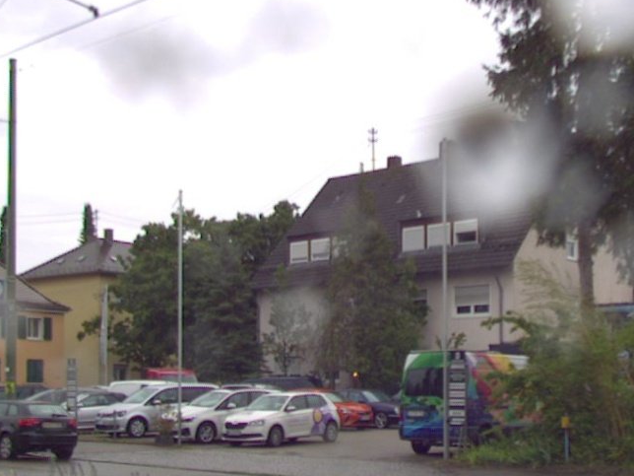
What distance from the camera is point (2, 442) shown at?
23081 mm

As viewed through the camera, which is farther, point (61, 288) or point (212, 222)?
point (61, 288)

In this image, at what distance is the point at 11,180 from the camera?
32.0 m

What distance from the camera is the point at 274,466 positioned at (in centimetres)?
2108

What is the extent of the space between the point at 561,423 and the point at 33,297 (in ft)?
166

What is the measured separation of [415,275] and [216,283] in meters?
12.5

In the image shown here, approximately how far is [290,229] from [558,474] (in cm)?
4370

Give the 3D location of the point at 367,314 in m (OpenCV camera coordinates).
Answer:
(2.30, 3.37, 44.03)

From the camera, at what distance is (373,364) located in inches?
1720

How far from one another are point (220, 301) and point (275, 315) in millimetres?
2732

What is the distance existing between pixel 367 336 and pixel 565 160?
25090 mm

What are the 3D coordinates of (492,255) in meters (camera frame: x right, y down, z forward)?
(7.79, 0.76, 43.59)

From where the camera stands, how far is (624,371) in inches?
811

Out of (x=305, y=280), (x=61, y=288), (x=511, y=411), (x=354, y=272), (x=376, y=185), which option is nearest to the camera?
(x=511, y=411)

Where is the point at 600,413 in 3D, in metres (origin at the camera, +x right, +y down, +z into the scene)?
(5.54, 3.31, 18.81)

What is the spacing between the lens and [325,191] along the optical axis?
57934 mm

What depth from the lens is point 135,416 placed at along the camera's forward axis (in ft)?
98.2

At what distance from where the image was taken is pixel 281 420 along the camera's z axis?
26.9m

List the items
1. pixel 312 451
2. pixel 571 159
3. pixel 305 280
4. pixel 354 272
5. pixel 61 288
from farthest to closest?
pixel 61 288
pixel 305 280
pixel 354 272
pixel 312 451
pixel 571 159

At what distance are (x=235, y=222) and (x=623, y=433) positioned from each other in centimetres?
4375

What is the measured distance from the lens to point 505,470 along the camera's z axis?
18975 millimetres

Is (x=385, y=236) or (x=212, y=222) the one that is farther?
(x=212, y=222)

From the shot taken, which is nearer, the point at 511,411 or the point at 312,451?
the point at 511,411
